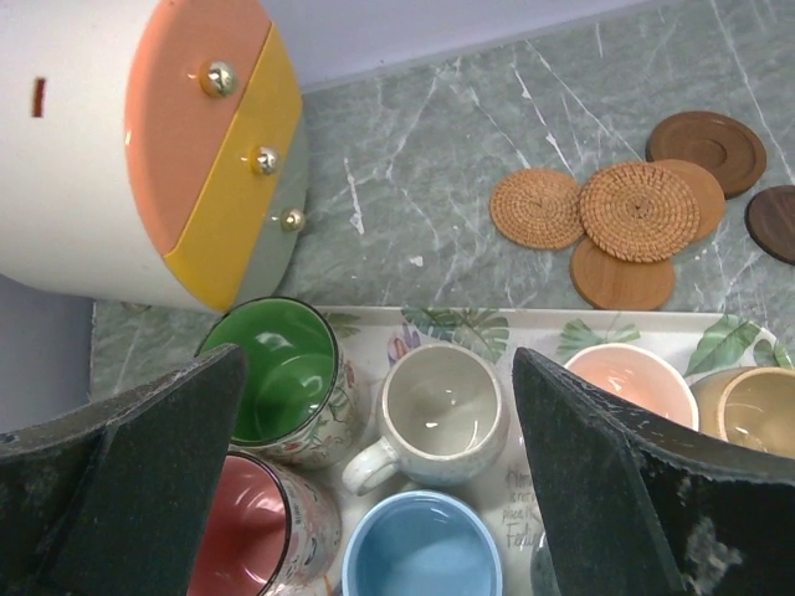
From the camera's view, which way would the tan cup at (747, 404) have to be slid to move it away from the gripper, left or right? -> right
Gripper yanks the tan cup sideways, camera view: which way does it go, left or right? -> left
